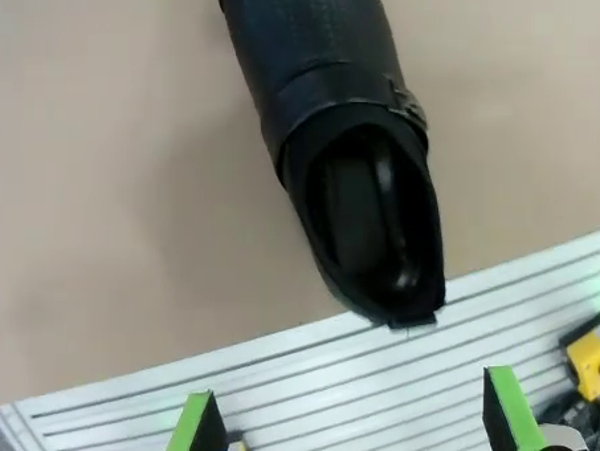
[INFO] true distance the point at (160, 84) to the point at (368, 112) (cm): 14.1
[INFO] depth separation the point at (368, 112) to the point at (317, 438) (cm): 35.2
[INFO] nearer the camera, the point at (160, 84) or the point at (431, 449): point at (160, 84)
[INFO] the point at (431, 449)–the point at (9, 289) distance (cm): 54.2
[INFO] measured depth of the point at (413, 35) (cm): 28.2
[INFO] true distance the point at (114, 77) to the point at (413, 35) (cm): 18.7
[INFO] distance camera to the point at (114, 77) (cm): 27.1
